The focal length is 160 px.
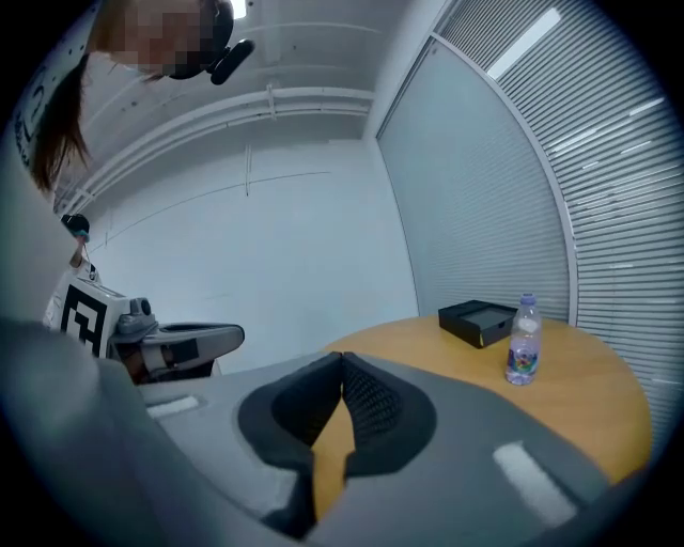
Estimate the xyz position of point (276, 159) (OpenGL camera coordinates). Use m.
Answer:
(-0.727, 1.246, -1.467)

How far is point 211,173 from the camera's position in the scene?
1.327 metres

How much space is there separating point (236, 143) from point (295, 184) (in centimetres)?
101.4

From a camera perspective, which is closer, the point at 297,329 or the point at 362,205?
the point at 297,329

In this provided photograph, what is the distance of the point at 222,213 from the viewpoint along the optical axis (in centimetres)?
134.2

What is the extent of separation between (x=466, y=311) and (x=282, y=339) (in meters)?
1.405

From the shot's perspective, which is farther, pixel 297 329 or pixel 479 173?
pixel 297 329

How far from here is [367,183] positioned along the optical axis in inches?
62.34

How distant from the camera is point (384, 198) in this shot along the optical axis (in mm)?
1497

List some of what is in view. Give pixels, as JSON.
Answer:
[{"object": "black box", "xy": [478, 319]}, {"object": "small water bottle", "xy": [522, 343]}]

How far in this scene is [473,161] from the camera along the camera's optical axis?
1.905 ft

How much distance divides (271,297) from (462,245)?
59.08 inches

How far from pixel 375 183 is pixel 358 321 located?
1450 millimetres

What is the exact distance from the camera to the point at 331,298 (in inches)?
56.79

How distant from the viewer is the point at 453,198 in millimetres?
782

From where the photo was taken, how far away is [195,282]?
1.265m

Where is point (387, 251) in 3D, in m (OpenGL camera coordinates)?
(0.436, 0.217, -1.535)
